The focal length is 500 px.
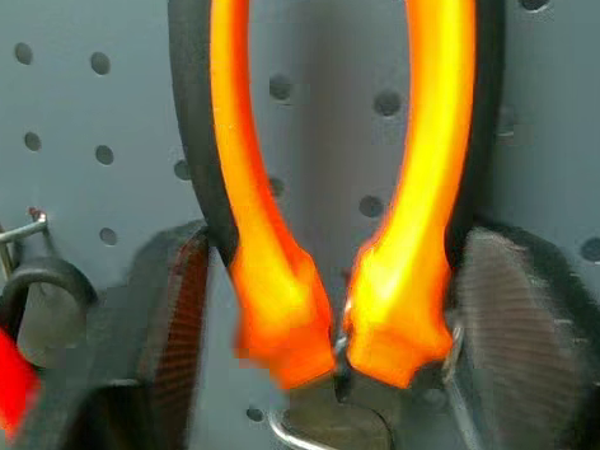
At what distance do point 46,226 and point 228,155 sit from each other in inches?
3.73

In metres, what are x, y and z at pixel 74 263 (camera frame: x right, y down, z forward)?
(-0.068, 0.012, 0.149)

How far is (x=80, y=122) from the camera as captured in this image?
13.2 centimetres

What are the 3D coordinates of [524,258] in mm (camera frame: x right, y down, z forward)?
(33, 5, 76)

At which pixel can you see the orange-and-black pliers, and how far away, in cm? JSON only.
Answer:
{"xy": [407, 270], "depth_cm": 8.4}

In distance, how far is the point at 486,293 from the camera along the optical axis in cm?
8.4

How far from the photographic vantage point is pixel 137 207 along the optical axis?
13.6 cm

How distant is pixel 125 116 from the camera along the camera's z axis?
0.419ft

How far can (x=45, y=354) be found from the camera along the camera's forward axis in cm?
16.4

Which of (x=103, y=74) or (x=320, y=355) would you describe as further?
(x=103, y=74)

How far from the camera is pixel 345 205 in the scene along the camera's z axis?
4.85 inches

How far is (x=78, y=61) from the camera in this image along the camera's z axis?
126 millimetres

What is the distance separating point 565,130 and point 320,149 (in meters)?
0.05

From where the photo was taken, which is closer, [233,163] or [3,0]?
[233,163]

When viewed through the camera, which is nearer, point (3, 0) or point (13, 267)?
point (3, 0)

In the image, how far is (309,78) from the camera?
114 millimetres

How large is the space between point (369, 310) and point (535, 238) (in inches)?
1.14

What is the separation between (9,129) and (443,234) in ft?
0.41
